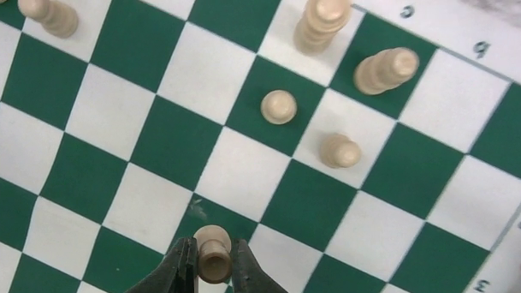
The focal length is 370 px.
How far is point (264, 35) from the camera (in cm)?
17.4
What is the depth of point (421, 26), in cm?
16.8
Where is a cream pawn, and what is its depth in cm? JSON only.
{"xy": [213, 240], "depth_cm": 14.2}
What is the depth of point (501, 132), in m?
0.174
